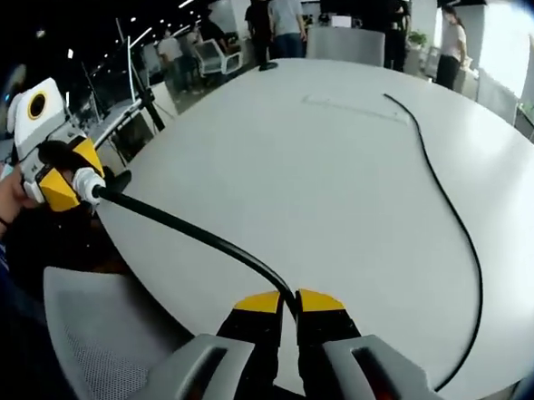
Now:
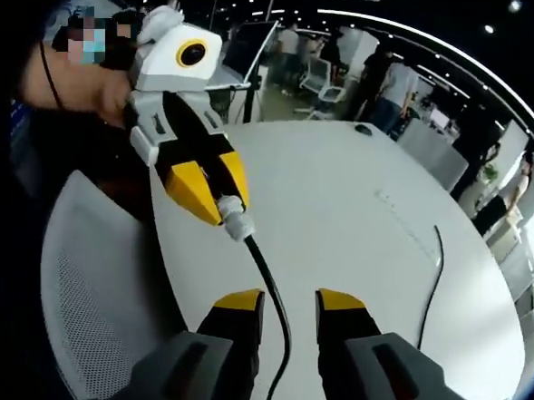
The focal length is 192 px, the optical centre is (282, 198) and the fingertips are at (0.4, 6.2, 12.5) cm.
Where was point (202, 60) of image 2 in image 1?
[46, 103]
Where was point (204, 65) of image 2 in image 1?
[50, 105]
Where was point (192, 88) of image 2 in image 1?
[53, 127]
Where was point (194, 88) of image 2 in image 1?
[55, 126]
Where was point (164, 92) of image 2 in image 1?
[37, 146]
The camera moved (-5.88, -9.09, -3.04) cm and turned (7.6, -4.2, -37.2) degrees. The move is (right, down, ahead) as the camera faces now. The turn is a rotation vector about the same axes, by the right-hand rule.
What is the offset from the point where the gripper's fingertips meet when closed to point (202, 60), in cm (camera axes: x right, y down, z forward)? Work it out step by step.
In image 1: (46, 103)
Lens distortion: too large to triangulate
Depth by eye ≈ 13.4 cm
Right of the camera ≈ -7.5 cm
Down from the camera ≈ -12.9 cm
Offset = (right, down, depth) - fingertips = (-7.5, -12.9, 13.4) - (0.4, 6.2, 12.5) = (-7.9, -19.1, 0.9) cm
Between the fingers? no
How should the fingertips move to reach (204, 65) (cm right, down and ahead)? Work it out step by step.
In image 1: (50, 105)
Lens distortion: too large to triangulate
Depth by eye ≈ 14.0 cm
Right of the camera ≈ -7.4 cm
Down from the camera ≈ -12.6 cm
Offset = (right, down, depth) - fingertips = (-7.4, -12.6, 14.0) - (0.4, 6.2, 12.5) = (-7.8, -18.8, 1.5) cm
Between the fingers? no
